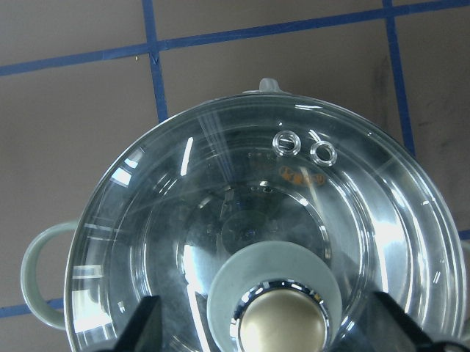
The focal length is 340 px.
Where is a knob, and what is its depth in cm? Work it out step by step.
Location: (283, 325)
Endpoints: (239, 320), (325, 320)
Span in the image = 325 − 239 = 86 px
Actual span ≈ 3.6 cm
Distance = focal length × actual span / span in the image = 340 × 3.6 / 86 = 14.2 cm
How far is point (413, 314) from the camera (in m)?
0.214
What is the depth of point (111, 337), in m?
0.213
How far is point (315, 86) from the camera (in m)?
0.341
